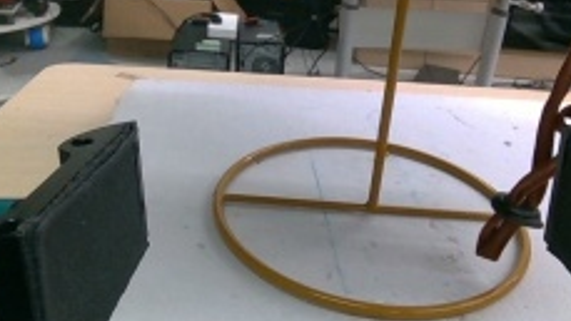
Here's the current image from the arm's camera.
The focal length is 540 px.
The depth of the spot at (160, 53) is 263.5 centimetres.
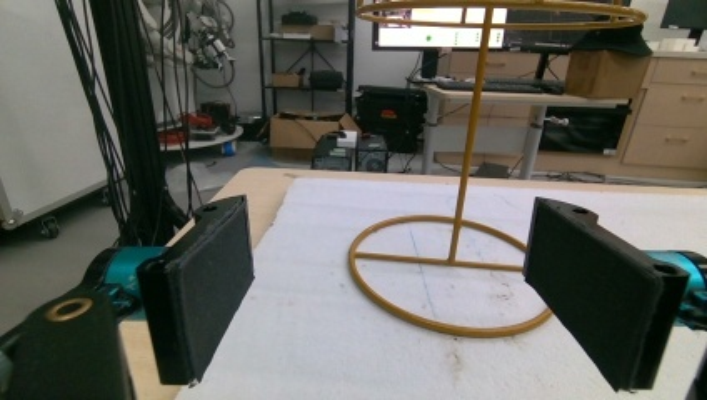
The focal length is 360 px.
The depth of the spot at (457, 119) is 257.4 centimetres.
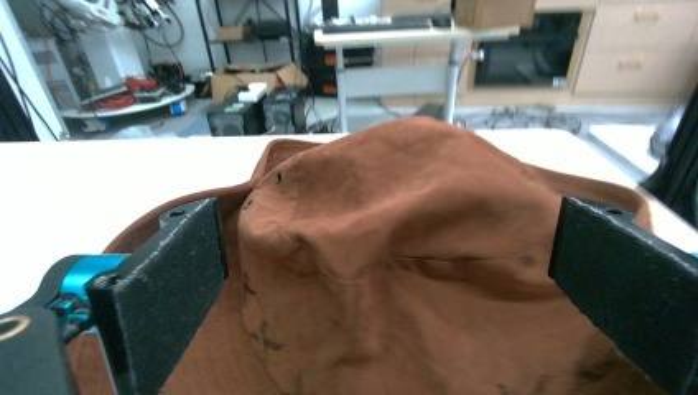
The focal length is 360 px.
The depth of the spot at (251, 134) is 169.3 centimetres.
